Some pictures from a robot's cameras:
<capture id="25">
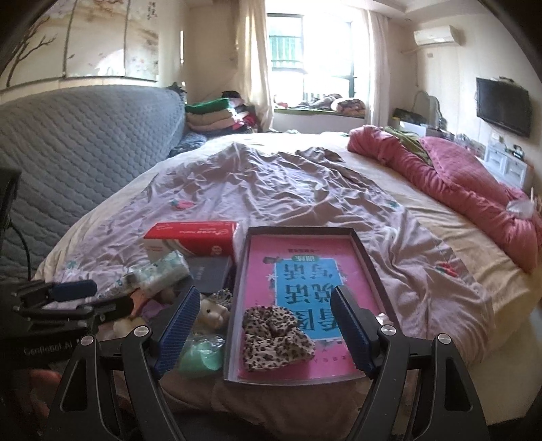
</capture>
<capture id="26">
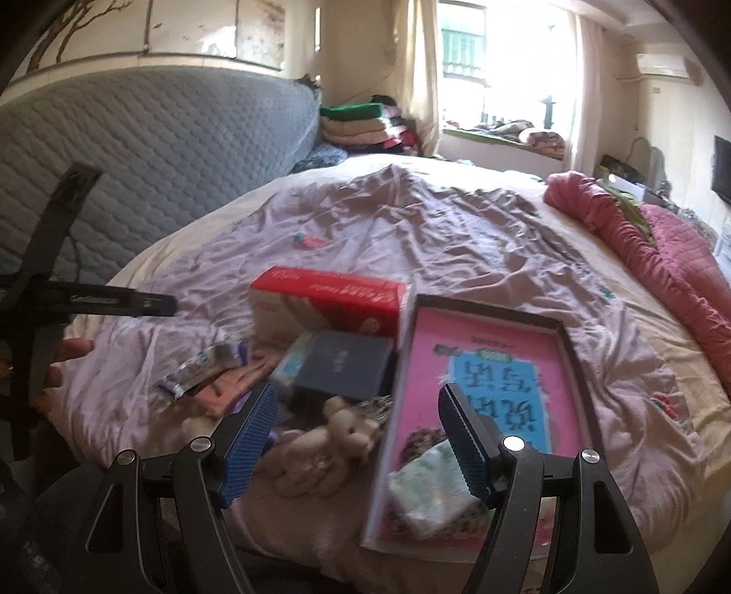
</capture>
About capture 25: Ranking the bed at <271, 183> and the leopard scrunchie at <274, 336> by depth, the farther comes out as the bed.
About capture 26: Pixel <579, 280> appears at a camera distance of 18.1 inches.
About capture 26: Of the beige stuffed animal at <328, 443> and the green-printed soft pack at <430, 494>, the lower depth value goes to the green-printed soft pack.
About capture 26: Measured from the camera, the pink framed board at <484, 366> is 12.0 inches away.
